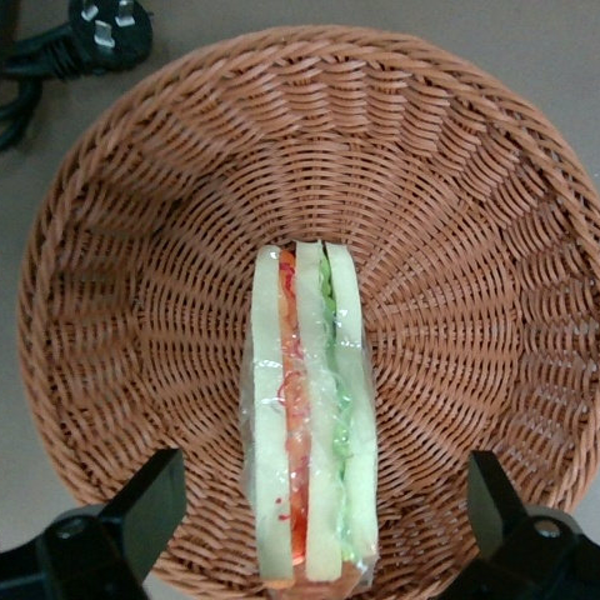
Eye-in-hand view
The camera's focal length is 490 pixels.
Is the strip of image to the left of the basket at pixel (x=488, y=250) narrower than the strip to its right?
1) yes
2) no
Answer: 2
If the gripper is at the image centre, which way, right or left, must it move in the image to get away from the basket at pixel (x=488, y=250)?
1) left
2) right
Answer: 1
